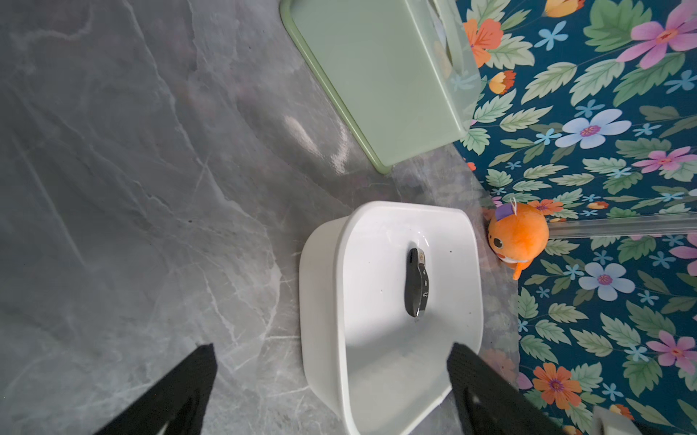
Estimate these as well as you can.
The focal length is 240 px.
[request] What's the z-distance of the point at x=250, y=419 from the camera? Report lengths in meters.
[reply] 0.169 m
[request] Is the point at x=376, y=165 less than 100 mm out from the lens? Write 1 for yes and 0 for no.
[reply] 0
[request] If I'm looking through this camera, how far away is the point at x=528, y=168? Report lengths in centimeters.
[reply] 51.5 cm
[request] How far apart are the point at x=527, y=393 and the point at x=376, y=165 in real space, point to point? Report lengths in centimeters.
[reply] 70.8 cm
